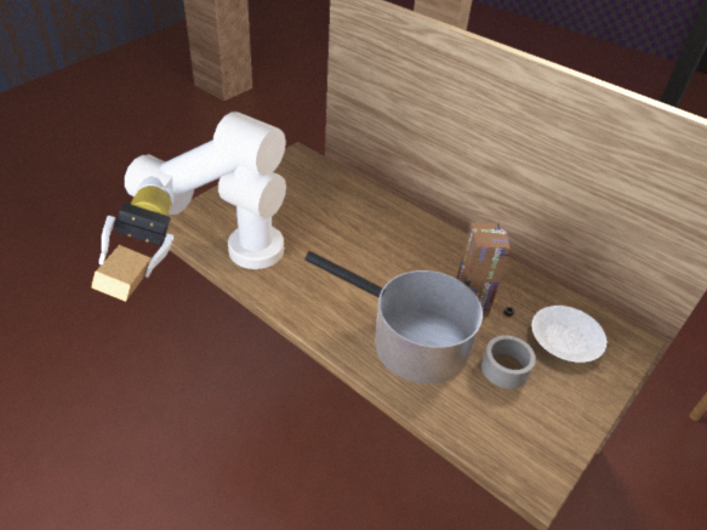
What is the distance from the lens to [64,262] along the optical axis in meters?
2.238

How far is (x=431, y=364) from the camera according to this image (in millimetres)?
1145

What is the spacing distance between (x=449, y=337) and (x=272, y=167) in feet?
1.650

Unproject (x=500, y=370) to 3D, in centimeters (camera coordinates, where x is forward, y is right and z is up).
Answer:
(116.7, 27.8, -20.0)

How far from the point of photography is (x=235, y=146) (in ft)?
3.900

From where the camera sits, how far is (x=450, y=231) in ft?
5.016

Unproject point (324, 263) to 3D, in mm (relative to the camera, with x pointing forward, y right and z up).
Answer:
(1218, -58, 2)

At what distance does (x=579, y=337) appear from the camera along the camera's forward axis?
4.248ft

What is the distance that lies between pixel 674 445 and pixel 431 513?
787 millimetres

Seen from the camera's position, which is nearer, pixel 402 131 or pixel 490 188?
pixel 490 188

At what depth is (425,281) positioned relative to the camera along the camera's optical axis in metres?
1.270

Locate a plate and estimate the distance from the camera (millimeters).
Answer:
(569,334), 1301 millimeters

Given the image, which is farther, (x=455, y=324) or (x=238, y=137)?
(x=455, y=324)

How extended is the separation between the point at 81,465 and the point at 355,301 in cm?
95.3

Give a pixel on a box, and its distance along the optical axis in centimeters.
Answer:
(121, 273), 101.3 centimeters

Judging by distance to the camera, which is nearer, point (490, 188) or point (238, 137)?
point (238, 137)

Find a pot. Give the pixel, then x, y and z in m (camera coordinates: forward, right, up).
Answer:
(421, 320), at (1.301, 0.144, -0.118)

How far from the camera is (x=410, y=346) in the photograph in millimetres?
1122

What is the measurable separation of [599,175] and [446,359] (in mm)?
569

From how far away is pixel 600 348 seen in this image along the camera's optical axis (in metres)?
1.258
